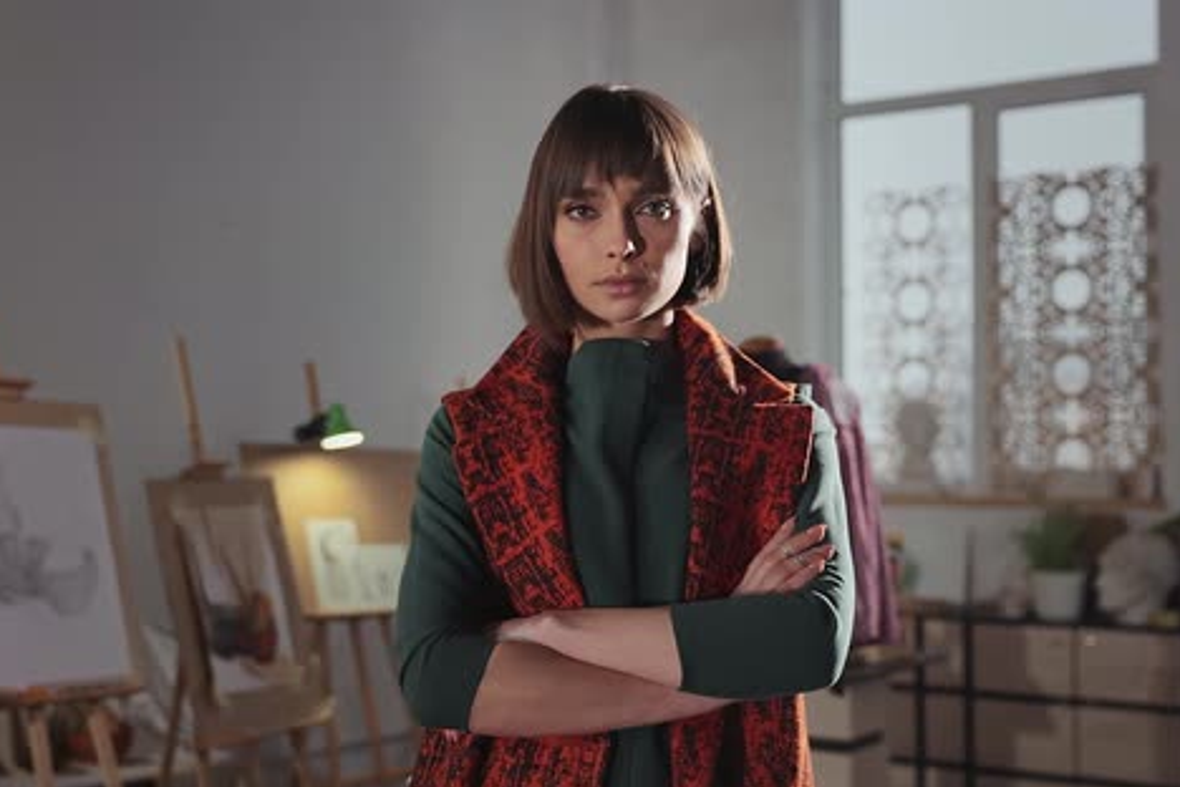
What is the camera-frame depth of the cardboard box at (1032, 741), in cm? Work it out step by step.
Edges: (977, 731), (1072, 739)
Real size parallel to the image plane ~ 32.2 cm
Size in pixels = sqrt((1072 - 977)**2 + (739 - 731)**2) = 95 px
Focal length ~ 1660 px
Distance = focal length * real size / size in pixels = 1660 * 32.2 / 95 = 562.7 cm
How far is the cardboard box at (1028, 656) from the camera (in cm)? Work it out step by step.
Edges: (975, 660), (1071, 660)
Real size parallel to the image plane ~ 32.4 cm
Size in pixels = 1071 - 975 = 96 px
Distance = focal length * real size / size in pixels = 1660 * 32.4 / 96 = 560.2 cm
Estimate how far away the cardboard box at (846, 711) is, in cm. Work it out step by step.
Edges: (807, 720), (886, 707)
Real size parallel to the image plane ~ 21.7 cm
Size in pixels = sqrt((886 - 807)**2 + (720 - 707)**2) = 80 px
Distance = focal length * real size / size in pixels = 1660 * 21.7 / 80 = 450.3 cm
